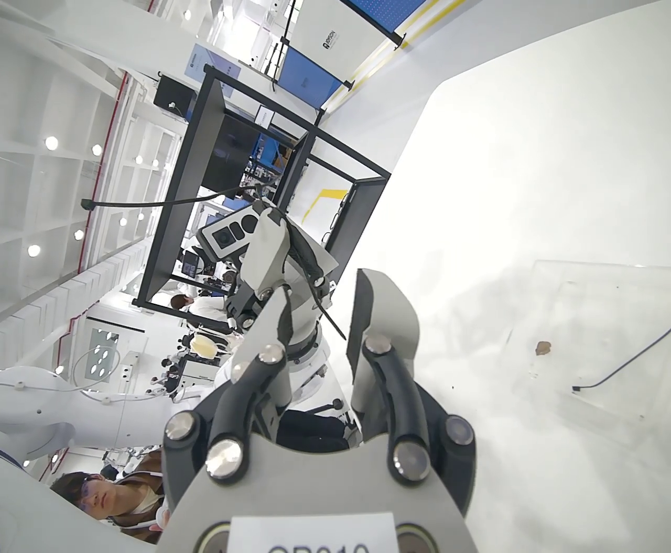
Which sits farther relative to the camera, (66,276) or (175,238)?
(66,276)

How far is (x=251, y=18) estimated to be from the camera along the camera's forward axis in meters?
4.111

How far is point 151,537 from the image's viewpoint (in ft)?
2.511

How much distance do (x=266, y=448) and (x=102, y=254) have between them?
586.3 cm

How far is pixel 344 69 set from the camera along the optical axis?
3.025 meters

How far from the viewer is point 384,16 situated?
2.168 m

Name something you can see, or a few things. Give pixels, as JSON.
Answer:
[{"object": "clear tray", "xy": [575, 294]}]

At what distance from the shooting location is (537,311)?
0.227m

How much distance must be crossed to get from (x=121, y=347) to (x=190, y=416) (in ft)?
18.485

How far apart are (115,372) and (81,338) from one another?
2.719 feet

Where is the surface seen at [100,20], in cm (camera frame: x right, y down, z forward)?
(-262.0, -289.5, 243.7)

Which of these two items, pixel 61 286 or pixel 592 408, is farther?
pixel 61 286

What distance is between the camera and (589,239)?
0.676ft

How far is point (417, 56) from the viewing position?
2.047m

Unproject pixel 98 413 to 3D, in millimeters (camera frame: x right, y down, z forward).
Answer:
(-411, 249, 421)

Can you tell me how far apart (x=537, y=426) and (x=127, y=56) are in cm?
461.0

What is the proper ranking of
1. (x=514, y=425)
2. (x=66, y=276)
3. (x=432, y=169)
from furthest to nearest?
(x=66, y=276) > (x=432, y=169) > (x=514, y=425)

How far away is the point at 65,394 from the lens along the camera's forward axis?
0.394m
